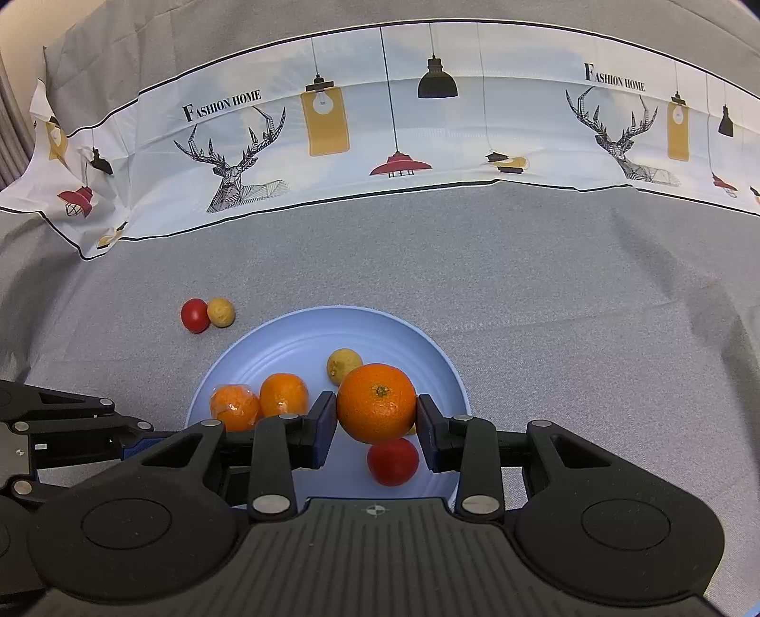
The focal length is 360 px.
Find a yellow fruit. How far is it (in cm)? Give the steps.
Position in the image: (341, 360)
Edges: (328, 375), (355, 351)
Size in pixels = sqrt((355 - 328)^2 + (375 - 351)^2) = 36 px
Actual size ≈ 2.6 cm
Distance from the camera = focal length * actual size / size in pixels = 360 * 2.6 / 36 = 26.0 cm
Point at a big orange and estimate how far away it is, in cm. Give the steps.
Position in the image: (375, 395)
Edges: (376, 363), (376, 443)
Size in pixels = 443 - 363 = 80 px
Actual size ≈ 3.3 cm
Distance from the camera = focal length * actual size / size in pixels = 360 * 3.3 / 80 = 14.8 cm
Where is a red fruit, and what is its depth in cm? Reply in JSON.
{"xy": [194, 313], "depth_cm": 30.7}
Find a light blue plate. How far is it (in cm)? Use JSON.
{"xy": [297, 343], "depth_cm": 27.8}
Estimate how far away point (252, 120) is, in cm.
45.6
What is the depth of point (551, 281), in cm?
29.8
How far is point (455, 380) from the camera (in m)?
0.226
